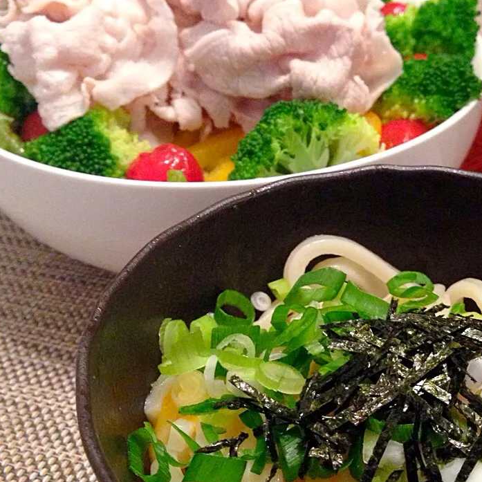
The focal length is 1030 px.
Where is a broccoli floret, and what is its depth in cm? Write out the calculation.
Location: (303, 140)
Opposite edges: (232, 156), (372, 127)
Apparent size = √((372 - 232)² + (156 - 127)²) = 143 px
Actual size ≈ 5.5 cm
Distance = focal length · actual size / apparent size = 1030 · 5.5 / 143 = 39.6 cm
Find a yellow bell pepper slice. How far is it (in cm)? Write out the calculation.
Location: (216, 148)
Opposite edges: (198, 161), (243, 130)
Apparent size = √((243 - 198)² + (161 - 130)²) = 55 px
Actual size ≈ 2.3 cm
Distance = focal length · actual size / apparent size = 1030 · 2.3 / 55 = 43.1 cm
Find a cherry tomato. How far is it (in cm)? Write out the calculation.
Location: (164, 164)
Opposite edges: (128, 166), (197, 163)
Apparent size = √((197 - 128)² + (166 - 163)²) = 69 px
Actual size ≈ 2.7 cm
Distance = focal length · actual size / apparent size = 1030 · 2.7 / 69 = 40.3 cm
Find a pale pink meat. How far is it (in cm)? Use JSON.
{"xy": [85, 38], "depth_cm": 40.7}
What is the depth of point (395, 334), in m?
0.301
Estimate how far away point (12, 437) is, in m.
0.359
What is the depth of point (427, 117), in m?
0.426
